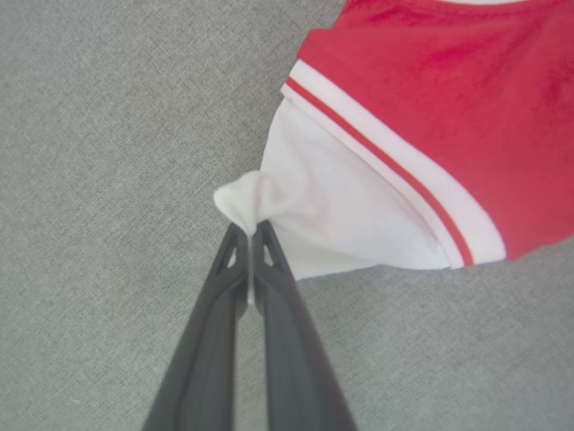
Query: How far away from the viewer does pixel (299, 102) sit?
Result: The camera is 14.8 centimetres from pixel (299, 102).
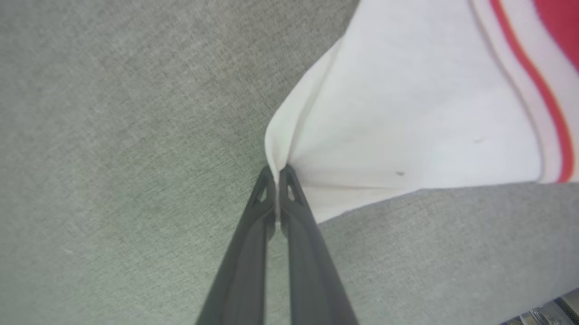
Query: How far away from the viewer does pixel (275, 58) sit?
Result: The camera is 8.7 centimetres from pixel (275, 58).
